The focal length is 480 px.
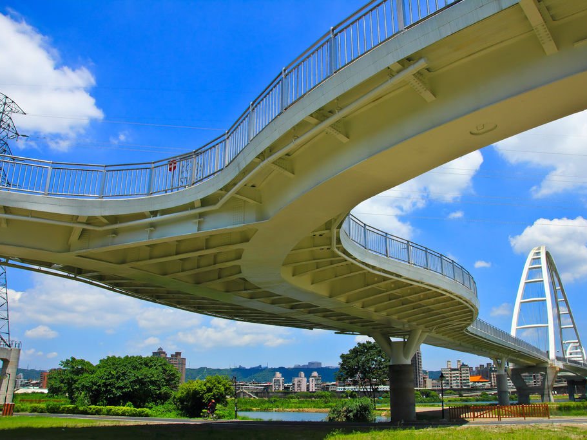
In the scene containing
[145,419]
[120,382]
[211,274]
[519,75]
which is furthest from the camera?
[120,382]

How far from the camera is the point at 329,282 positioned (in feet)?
79.0

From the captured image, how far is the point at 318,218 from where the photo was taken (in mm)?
13729

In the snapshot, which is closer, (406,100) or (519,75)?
(519,75)

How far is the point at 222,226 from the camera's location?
49.2 feet

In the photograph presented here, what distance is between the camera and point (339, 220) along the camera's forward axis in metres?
15.4

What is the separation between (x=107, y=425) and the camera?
2717 centimetres

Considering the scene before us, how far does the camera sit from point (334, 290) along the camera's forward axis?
24.3m

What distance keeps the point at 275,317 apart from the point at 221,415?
13026 millimetres

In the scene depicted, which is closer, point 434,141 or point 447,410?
point 434,141

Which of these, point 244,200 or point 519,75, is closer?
point 519,75

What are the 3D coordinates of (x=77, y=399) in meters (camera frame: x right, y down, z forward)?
(-21.17, 17.64, 47.24)

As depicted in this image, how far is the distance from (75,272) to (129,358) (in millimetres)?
32283

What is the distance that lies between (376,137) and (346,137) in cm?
80

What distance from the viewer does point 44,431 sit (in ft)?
72.4

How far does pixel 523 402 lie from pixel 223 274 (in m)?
72.5

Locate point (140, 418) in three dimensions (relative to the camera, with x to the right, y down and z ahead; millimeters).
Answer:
(-11556, 15030, 36350)

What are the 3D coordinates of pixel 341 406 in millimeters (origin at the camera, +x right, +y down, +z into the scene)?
(3418, 13367, 33992)

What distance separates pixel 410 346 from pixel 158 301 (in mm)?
20382

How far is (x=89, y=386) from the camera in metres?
44.6

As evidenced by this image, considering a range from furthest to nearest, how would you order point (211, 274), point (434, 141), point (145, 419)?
1. point (145, 419)
2. point (211, 274)
3. point (434, 141)

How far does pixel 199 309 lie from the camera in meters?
30.6

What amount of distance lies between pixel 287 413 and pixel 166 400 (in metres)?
29.8
